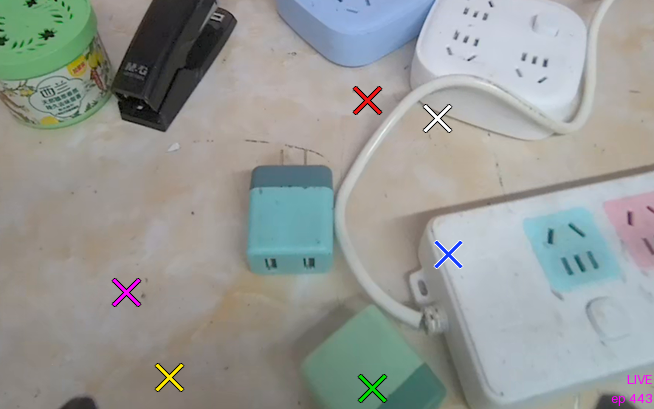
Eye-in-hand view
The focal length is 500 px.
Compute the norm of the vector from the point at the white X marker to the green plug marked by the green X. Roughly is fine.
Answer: 16 cm
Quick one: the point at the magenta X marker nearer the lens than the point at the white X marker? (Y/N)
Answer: Y
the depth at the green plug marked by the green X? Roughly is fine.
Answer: 20 cm
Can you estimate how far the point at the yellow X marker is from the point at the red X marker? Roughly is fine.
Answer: 18 cm
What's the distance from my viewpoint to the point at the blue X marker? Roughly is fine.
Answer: 22 cm
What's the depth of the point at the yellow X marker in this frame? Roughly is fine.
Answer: 23 cm
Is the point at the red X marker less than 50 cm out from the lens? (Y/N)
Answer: Y
